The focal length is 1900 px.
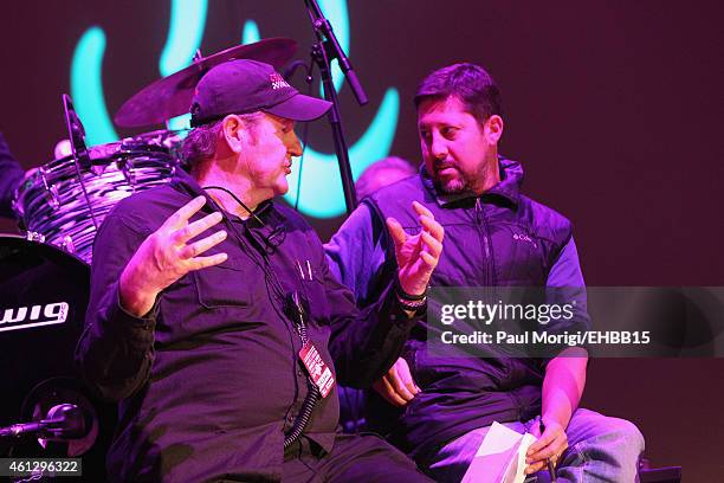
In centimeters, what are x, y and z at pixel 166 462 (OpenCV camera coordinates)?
(-43, 48, 414)

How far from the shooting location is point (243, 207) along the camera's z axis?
5121 millimetres

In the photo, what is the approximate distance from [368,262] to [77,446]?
1238 millimetres

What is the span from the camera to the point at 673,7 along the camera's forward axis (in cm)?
935

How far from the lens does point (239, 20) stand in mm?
8469

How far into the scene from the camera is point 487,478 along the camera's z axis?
460 cm

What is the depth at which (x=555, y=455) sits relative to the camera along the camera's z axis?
207 inches

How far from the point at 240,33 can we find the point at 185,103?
181 centimetres

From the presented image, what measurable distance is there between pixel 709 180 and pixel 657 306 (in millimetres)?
711

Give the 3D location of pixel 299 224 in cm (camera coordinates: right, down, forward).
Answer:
(-18, -5, 543)

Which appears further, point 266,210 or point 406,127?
point 406,127

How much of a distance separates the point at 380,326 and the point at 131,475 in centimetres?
103

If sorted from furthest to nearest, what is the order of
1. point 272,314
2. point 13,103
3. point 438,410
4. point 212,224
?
point 13,103
point 438,410
point 272,314
point 212,224

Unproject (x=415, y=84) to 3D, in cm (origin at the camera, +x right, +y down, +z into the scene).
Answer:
(25, -74, 898)

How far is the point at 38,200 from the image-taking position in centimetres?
618

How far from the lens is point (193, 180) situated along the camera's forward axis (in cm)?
497

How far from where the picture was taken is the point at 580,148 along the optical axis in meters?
9.23

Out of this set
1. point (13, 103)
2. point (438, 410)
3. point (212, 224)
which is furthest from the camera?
point (13, 103)

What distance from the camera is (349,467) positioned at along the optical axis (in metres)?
4.78

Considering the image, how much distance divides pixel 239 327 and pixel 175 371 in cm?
23

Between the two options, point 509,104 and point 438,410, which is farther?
point 509,104

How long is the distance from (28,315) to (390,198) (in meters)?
1.46

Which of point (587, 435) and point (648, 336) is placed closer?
point (587, 435)
